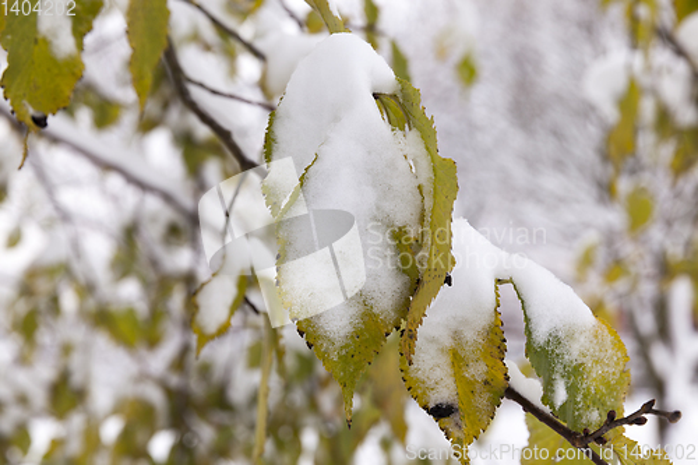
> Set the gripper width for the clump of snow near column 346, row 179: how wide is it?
About 3.9 cm.
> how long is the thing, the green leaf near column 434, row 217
Somewhere around 6.6 cm.
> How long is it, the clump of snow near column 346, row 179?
My estimate is 7.8 cm.
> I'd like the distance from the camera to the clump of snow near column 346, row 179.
16.9 cm from the camera.
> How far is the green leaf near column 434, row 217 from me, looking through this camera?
16.2 cm or so.
